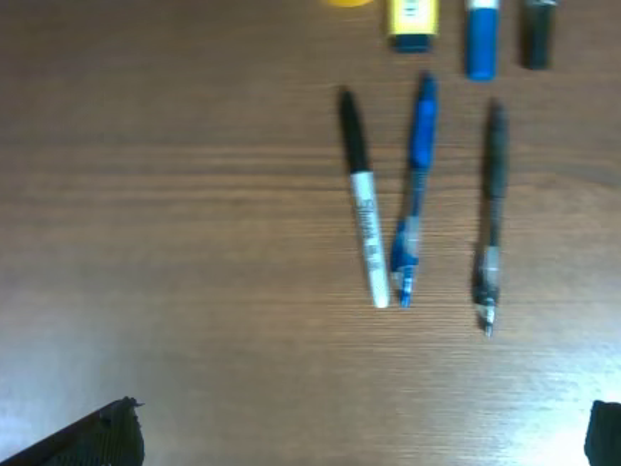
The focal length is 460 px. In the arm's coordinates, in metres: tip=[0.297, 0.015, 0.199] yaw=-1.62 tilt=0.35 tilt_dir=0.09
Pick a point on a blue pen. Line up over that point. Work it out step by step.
Blue pen: at (406, 247)
Spot straight below the gripper: (386, 282)
Offset right in the image ≈ 0.012 m
Offset up in the image ≈ 0.023 m
Image right, in the arm's axes = (cos(yaw), sin(yaw)) = (cos(-1.62), sin(-1.62)) = (-0.049, -0.999)
Image up, in the arm's axes = (-sin(yaw), cos(yaw)) = (0.999, -0.049)
Move = offset right × image right + offset up × image up = 0.012 × (-0.049, -0.999) + 0.023 × (0.999, -0.049) = (0.022, -0.013) m
Goal = tip + move = (0.297, 0.015) + (0.022, -0.013) = (0.319, 0.002) m
Length of the move = √(0.022² + (-0.013)²) = 0.026 m
Lined up before the move (within 0.02 m)? 0.026 ≥ 0.02, so no
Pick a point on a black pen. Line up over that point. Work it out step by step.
Black pen: at (355, 148)
Spot straight below the gripper: (386, 282)
Offset right in the image ≈ -0.020 m
Offset up in the image ≈ 0.084 m
Image right, in the arm's axes = (cos(yaw), sin(yaw)) = (cos(-1.62), sin(-1.62)) = (-0.049, -0.999)
Image up, in the arm's axes = (-sin(yaw), cos(yaw)) = (0.999, -0.049)
Move = offset right × image right + offset up × image up = -0.020 × (-0.049, -0.999) + 0.084 × (0.999, -0.049) = (0.085, 0.016) m
Goal = tip + move = (0.297, 0.015) + (0.085, 0.016) = (0.382, 0.031) m
Length of the move = √(0.085² + 0.016²) = 0.086 m
Lined up before the move (within 0.02 m)? 0.086 ≥ 0.02, so no
